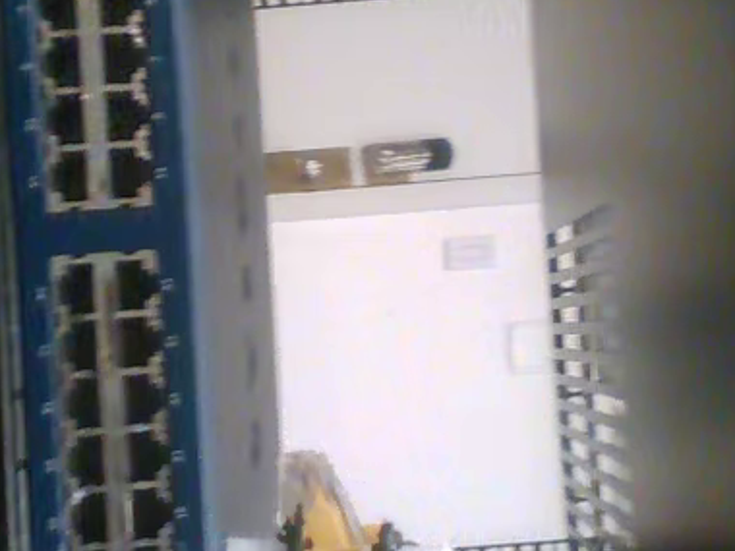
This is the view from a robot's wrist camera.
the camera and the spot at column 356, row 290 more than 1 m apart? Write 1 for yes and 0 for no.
1
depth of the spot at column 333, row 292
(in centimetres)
approximately 346.7 cm
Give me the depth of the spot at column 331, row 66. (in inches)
approximately 141.0 in
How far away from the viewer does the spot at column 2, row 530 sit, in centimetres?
approximately 27.9 cm
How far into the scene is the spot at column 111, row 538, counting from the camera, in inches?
approximately 11.4 in
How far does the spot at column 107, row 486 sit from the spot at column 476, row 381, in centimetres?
approximately 318.3 cm
